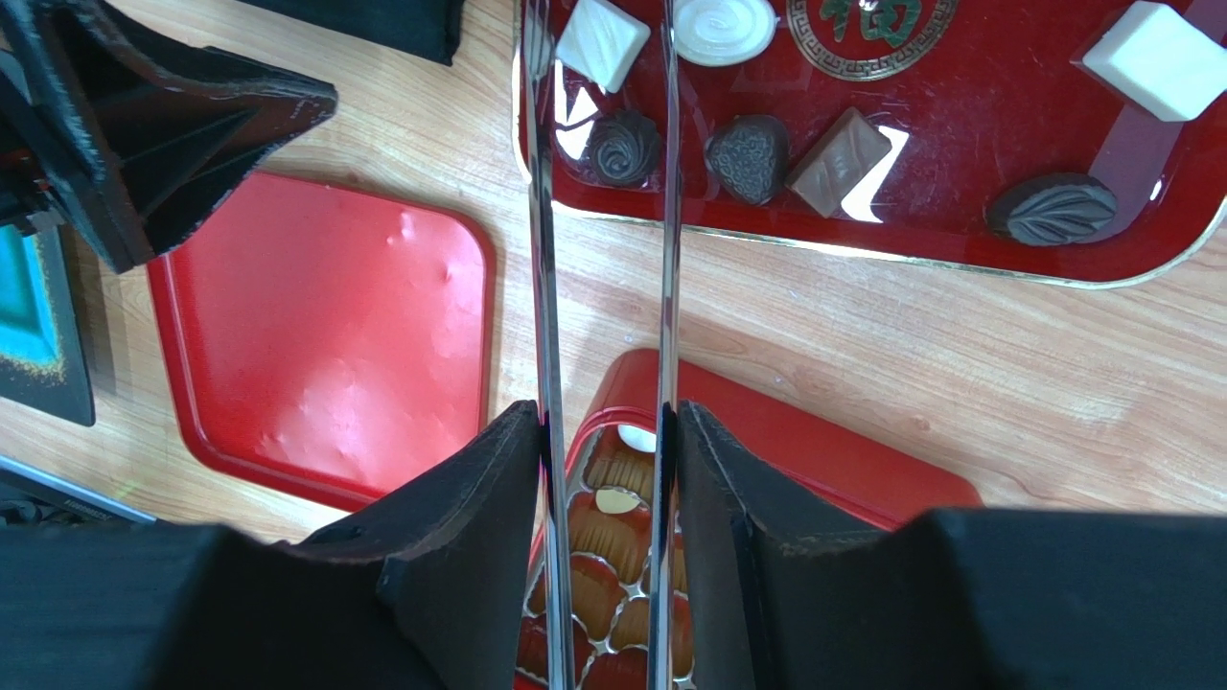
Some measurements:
Q1. If the robot exchanged the positions of the white cube at pixel [1156, 58] and the dark swirl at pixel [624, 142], would the white cube at pixel [1156, 58] appear on the right or left of the dark swirl? Answer in JSON.
A1. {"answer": "left"}

Q2. In the camera's view, should the gripper head right or left to get from the white cube at pixel [1156, 58] to the dark swirl? Answer in JSON.
A2. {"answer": "left"}

Q3. Measuring sideways from the dark red tray at pixel [1003, 113], which edge of the frame, left or right, could a ruler reach in the shortest distance? Answer in JSON.
A3. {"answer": "right"}

